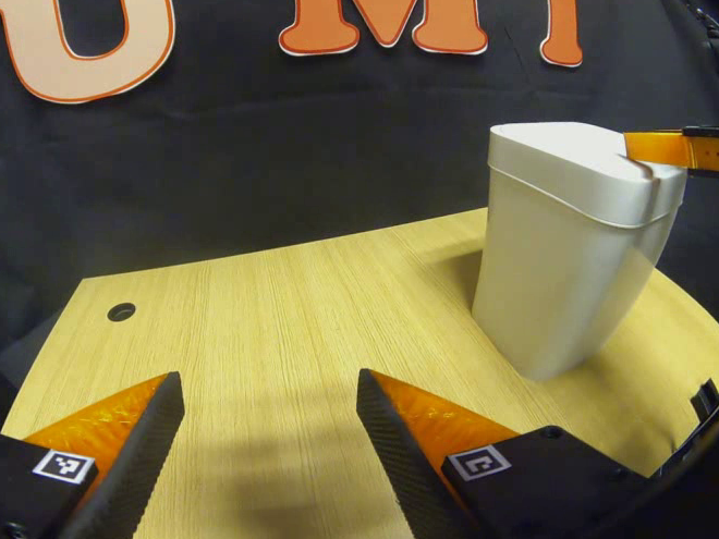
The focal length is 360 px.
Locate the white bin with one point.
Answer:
(569, 261)

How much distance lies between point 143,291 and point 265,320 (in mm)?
232

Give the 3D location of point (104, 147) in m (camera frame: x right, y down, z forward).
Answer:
(-0.344, -0.188, 0.355)

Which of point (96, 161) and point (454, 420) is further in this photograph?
point (96, 161)

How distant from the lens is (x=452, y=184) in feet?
2.105

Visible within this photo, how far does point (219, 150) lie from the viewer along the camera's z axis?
43.3cm

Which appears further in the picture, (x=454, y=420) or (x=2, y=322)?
(x=2, y=322)

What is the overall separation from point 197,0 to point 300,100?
0.219 m

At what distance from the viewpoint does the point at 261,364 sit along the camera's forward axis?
38.3cm

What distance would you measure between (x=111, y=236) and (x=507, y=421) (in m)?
0.619

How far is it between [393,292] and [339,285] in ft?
0.271

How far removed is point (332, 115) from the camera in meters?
0.464

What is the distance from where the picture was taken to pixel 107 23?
9.39 inches

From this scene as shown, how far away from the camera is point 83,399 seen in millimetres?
294

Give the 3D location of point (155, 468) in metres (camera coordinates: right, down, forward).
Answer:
(-0.066, 0.088, 0.092)

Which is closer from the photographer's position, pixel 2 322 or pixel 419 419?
pixel 419 419

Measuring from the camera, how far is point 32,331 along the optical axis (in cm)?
45.0

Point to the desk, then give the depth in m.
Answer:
(270, 342), 0.416 m

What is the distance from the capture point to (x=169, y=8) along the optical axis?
265 millimetres
